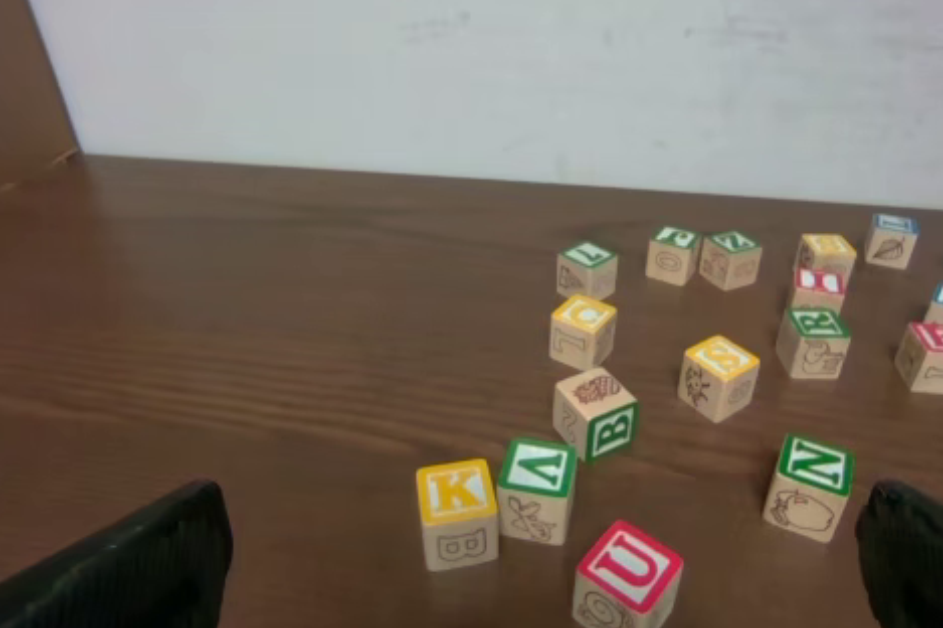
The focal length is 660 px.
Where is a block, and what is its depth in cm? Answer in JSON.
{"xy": [630, 568], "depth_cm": 23.9}
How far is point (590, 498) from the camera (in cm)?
30.5
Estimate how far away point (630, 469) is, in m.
0.320
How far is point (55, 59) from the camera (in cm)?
61.7
